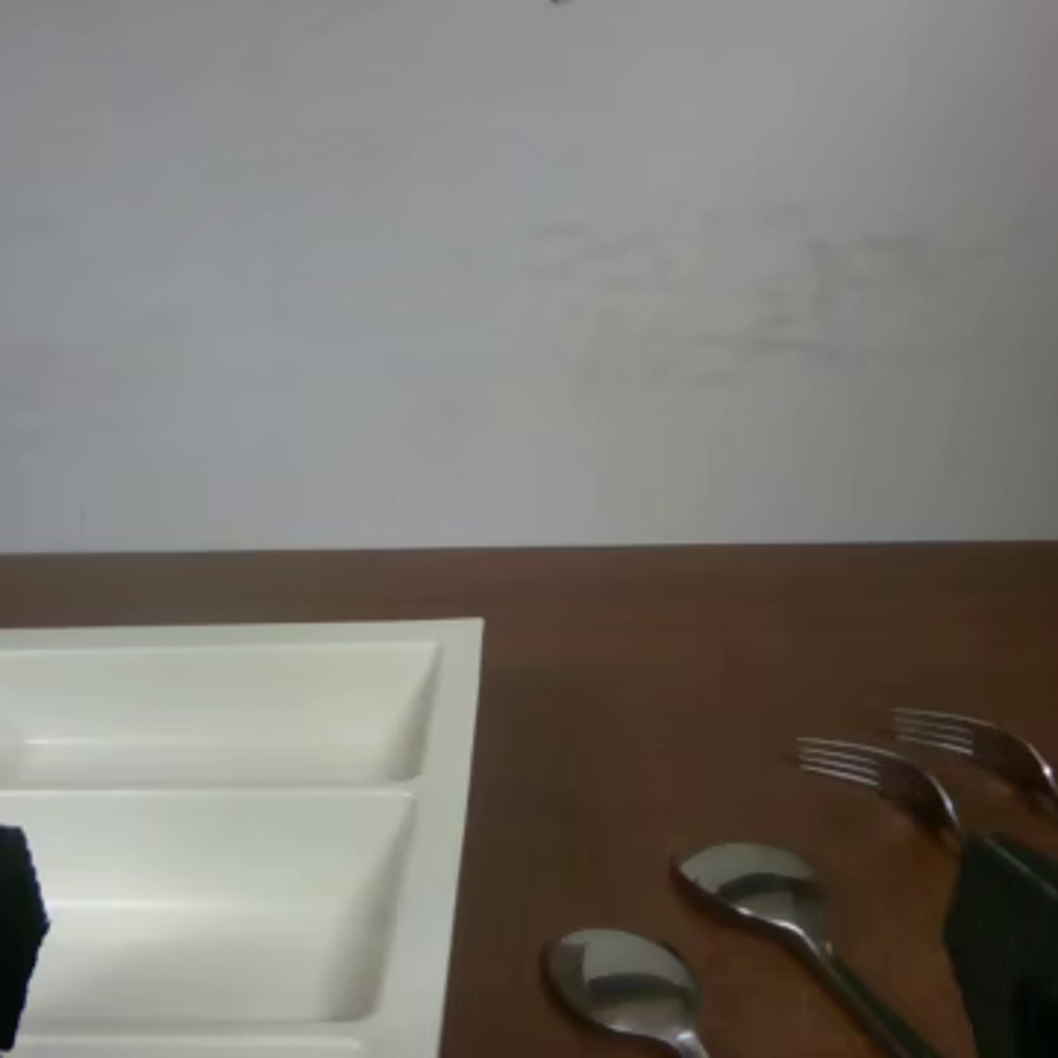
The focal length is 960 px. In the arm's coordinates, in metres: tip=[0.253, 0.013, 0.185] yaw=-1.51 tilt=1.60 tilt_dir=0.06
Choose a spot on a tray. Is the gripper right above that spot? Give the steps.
Tray: at (260, 862)
Going straight down, the gripper lands: below the image
Gap right in the image ≈ -0.092 m
Gap up in the image ≈ 0.200 m
Image right, in the arm's axes = (cos(yaw), sin(yaw)) = (cos(-1.51), sin(-1.51)) = (0.061, -0.998)
Image up, in the arm's axes = (-sin(yaw), cos(yaw)) = (0.998, 0.061)
Move = gap right · image right + gap up · image up = -0.092 · (0.061, -0.998) + 0.200 · (0.998, 0.061) = (0.194, 0.104) m
New position = tip + move = (0.253, 0.013) + (0.194, 0.104) = (0.447, 0.117) m
Distance to move = √(0.194² + 0.104²) = 0.220 m
Lined up (within 0.02 m)? 0.220 ≥ 0.02, so no
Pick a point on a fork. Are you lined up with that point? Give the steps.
Fork: at (950, 733)
Going straight down, the gripper lands: below the image
Gap right in the image ≈ 0.201 m
Gap up in the image ≈ 0.287 m
Image right, in the arm's axes = (cos(yaw), sin(yaw)) = (cos(-1.51), sin(-1.51)) = (0.061, -0.998)
Image up, in the arm's axes = (-sin(yaw), cos(yaw)) = (0.998, 0.061)
Move = gap right · image right + gap up · image up = 0.201 · (0.061, -0.998) + 0.287 · (0.998, 0.061) = (0.299, -0.183) m
New position = tip + move = (0.253, 0.013) + (0.299, -0.183) = (0.552, -0.170) m
Distance to move = √(0.299² + (-0.183)²) = 0.351 m
Lined up (within 0.02 m)? 0.351 ≥ 0.02, so no
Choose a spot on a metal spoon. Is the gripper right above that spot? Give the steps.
Metal spoon: at (624, 983)
Going straight down, the gripper lands: below the image
Gap right in the image ≈ 0.037 m
Gap up in the image ≈ 0.158 m
Image right, in the arm's axes = (cos(yaw), sin(yaw)) = (cos(-1.51), sin(-1.51)) = (0.061, -0.998)
Image up, in the arm's axes = (-sin(yaw), cos(yaw)) = (0.998, 0.061)
Move = gap right · image right + gap up · image up = 0.037 · (0.061, -0.998) + 0.158 · (0.998, 0.061) = (0.160, -0.027) m
New position = tip + move = (0.253, 0.013) + (0.160, -0.027) = (0.413, -0.014) m
Distance to move = √(0.160² + (-0.027)²) = 0.162 m
Lined up (within 0.02 m)? 0.162 ≥ 0.02, so no
